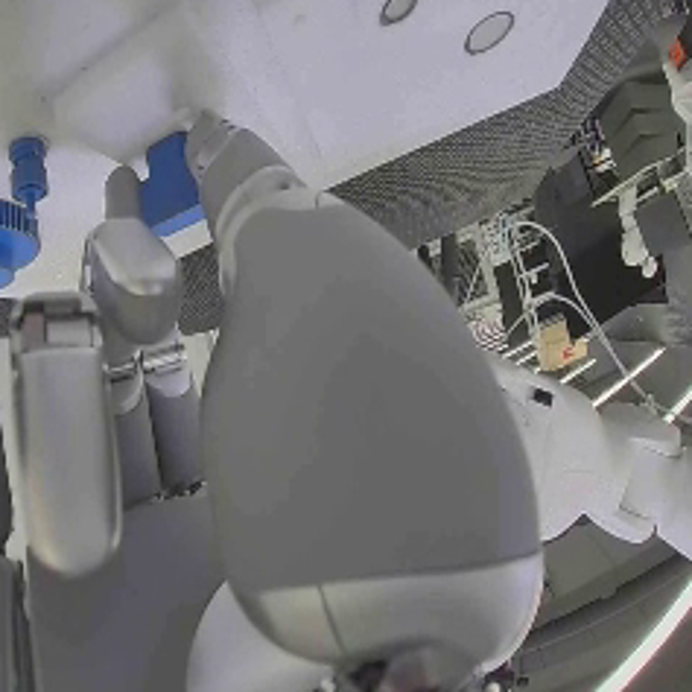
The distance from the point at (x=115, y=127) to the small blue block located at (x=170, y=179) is 24 mm.
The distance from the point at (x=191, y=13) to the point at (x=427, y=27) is 84 mm.
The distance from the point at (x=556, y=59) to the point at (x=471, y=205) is 305 mm.
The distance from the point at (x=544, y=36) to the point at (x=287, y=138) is 134 mm.
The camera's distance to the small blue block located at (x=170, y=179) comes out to 119 mm.
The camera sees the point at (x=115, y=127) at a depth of 105 mm.
